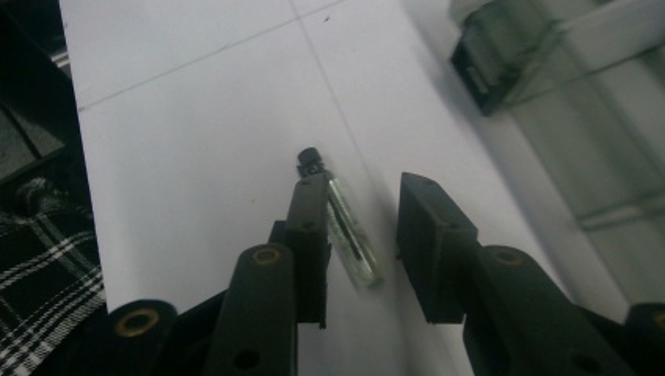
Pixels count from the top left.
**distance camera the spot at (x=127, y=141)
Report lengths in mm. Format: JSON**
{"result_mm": 143}

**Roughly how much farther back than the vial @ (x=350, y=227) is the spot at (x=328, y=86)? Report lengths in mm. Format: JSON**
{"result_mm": 23}

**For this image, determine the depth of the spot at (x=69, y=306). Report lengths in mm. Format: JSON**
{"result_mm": 157}

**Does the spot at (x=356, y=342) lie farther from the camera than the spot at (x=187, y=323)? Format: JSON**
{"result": true}

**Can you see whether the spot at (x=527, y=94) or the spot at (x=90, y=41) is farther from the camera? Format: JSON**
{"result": "spot at (x=90, y=41)"}

